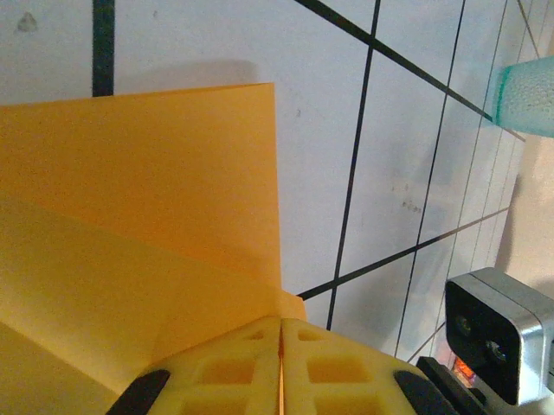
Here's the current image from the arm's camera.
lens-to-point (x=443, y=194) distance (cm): 24.7
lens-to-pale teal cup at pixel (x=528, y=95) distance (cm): 28.1
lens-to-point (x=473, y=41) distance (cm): 22.5
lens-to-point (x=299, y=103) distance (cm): 10.8
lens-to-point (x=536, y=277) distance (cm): 55.9
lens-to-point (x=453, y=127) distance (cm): 23.1
